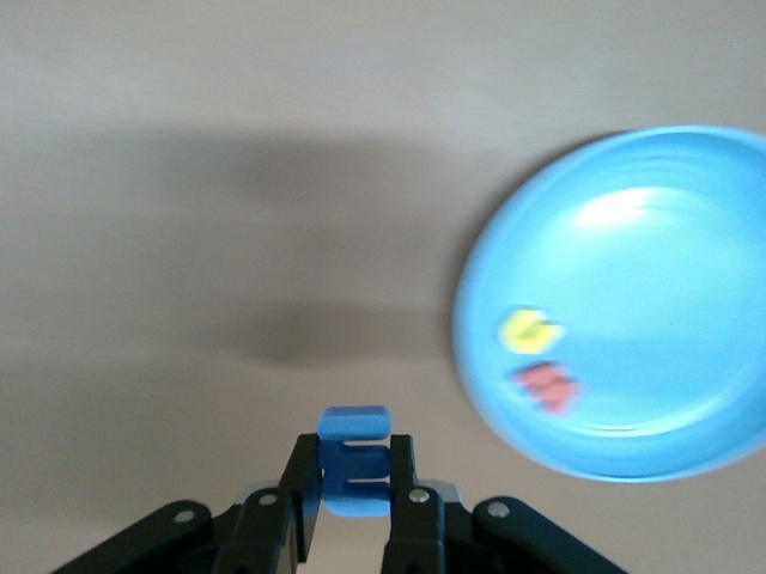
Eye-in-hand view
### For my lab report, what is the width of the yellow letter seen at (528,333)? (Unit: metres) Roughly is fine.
0.03 metres

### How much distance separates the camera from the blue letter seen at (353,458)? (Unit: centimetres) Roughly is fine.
14 centimetres

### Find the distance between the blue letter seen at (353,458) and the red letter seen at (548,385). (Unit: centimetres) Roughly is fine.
16 centimetres

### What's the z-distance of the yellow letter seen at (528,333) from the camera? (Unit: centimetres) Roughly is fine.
26 centimetres

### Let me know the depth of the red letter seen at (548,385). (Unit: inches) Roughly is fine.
11 inches

